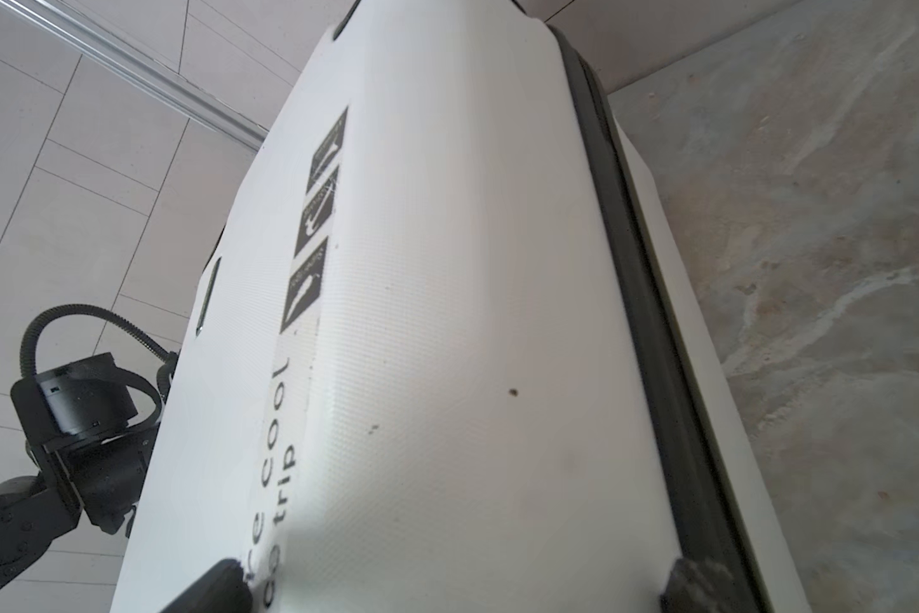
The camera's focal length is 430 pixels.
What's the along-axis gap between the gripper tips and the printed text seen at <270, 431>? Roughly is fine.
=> about 0.03m
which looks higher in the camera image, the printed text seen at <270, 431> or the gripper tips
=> the printed text seen at <270, 431>
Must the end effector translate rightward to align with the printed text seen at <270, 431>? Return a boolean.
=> false
